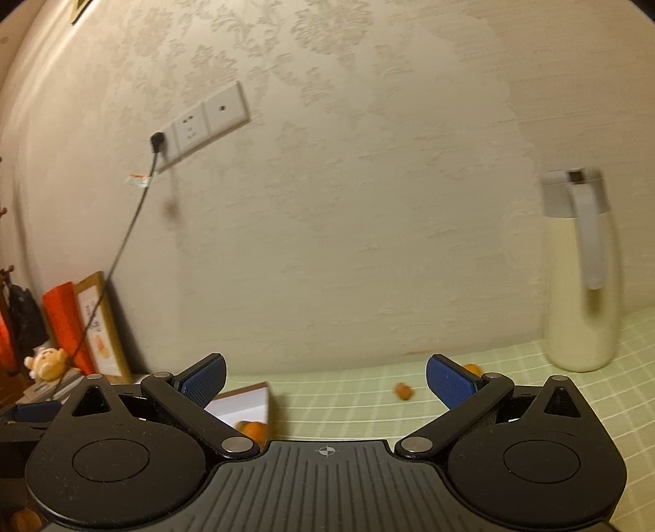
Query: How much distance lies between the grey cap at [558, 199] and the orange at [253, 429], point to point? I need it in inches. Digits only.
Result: 19.6
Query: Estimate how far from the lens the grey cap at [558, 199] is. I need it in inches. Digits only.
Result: 11.2
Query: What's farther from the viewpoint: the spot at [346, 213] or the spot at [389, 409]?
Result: spot at [346, 213]
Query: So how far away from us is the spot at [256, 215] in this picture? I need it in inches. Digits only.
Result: 21.0
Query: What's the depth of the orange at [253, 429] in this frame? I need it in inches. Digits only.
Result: 14.9
